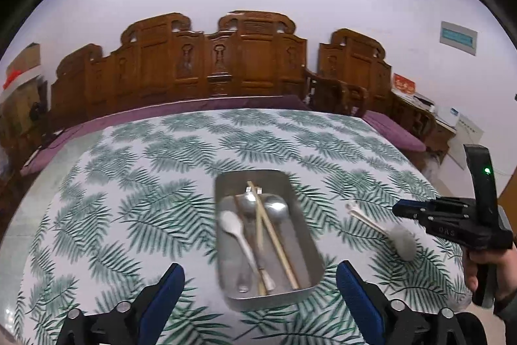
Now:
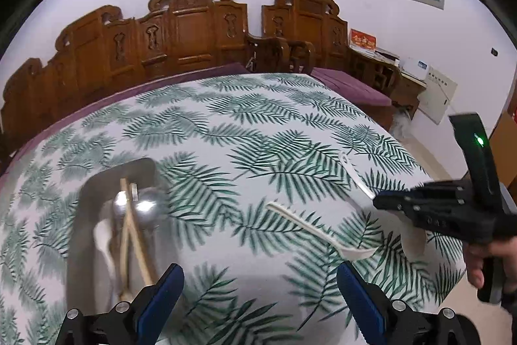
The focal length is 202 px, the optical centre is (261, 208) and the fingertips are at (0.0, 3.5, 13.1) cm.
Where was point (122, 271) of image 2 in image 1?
[257, 253]
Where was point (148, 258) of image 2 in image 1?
[283, 246]
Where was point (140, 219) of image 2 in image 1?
[274, 215]
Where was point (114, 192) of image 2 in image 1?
[233, 190]
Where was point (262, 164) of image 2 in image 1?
[347, 192]
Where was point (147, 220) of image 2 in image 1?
[277, 217]
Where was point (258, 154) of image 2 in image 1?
[343, 184]
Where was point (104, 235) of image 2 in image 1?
[236, 223]
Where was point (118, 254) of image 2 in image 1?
[254, 240]
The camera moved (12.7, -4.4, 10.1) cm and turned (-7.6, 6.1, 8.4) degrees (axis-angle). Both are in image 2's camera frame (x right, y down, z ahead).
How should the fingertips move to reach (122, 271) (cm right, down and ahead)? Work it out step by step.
In image 1: (257, 253)
Lens distortion: too large to triangulate
Depth ≈ 18.2 cm
Right of the camera ≈ -15.8 cm
Down from the camera ≈ 7.1 cm
Offset = (right, down, depth) − fingertips = (-15.8, 7.1, 18.2) − (0.0, 3.5, 13.1) = (-15.8, 3.6, 5.1) cm
Between the fingers? no
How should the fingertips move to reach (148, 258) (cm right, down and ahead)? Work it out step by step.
In image 1: (283, 246)
Lens distortion: too large to triangulate
Depth ≈ 19.6 cm
Right of the camera ≈ -12.6 cm
Down from the camera ≈ 5.6 cm
Offset = (right, down, depth) − fingertips = (-12.6, 5.6, 19.6) − (0.0, 3.5, 13.1) = (-12.6, 2.1, 6.5) cm
Between the fingers? no
